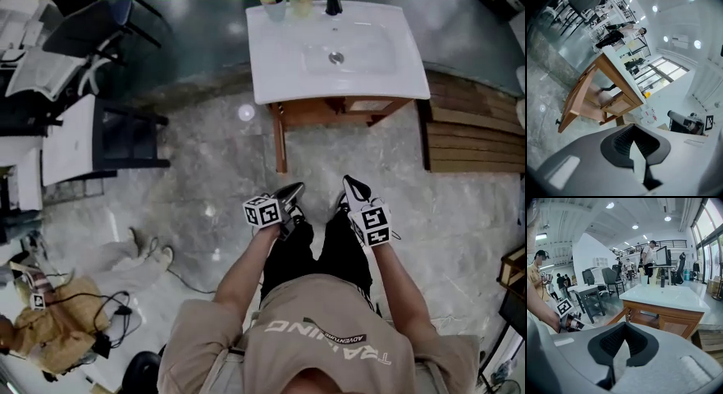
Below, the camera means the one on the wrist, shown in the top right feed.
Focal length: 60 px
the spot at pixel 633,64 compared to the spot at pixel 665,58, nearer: the spot at pixel 633,64
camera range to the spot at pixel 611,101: 0.49 meters
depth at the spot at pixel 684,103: 1.83 meters
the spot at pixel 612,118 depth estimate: 0.77 meters
